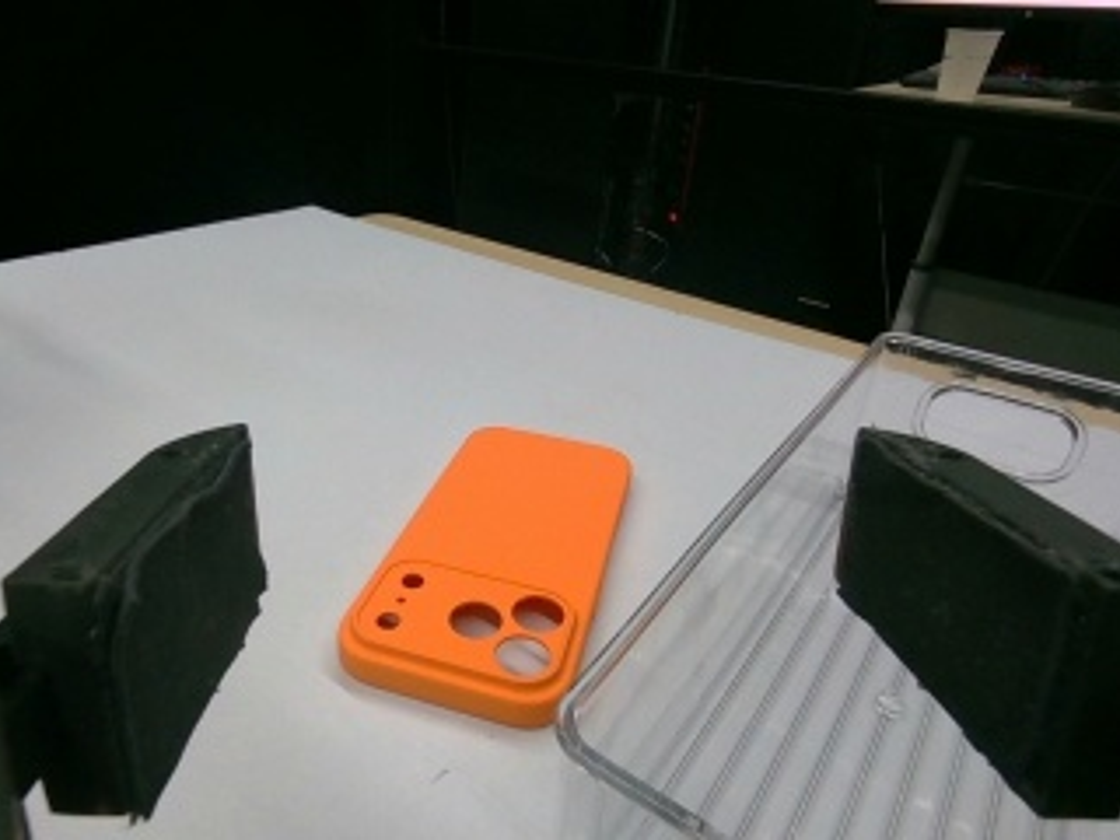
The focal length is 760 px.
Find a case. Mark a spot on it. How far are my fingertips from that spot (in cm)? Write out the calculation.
Where the fingertips would meet: at (544, 477), depth ≈ 11.2 cm
Case: at (498, 568), depth ≈ 26.5 cm
Forward = object depth − fingertip depth = 26.5 − 11.2 = 15.3 cm
Right of the fingertips ≈ -0.3 cm
Down from the fingertips ≈ 4.3 cm
Distance = √(forward² + right² + down²) = √(15.3² + (-0.3)² + 4.3²) = 15.9 cm
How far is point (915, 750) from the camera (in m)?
0.22
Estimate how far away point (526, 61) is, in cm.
130.4
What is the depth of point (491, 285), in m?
0.56
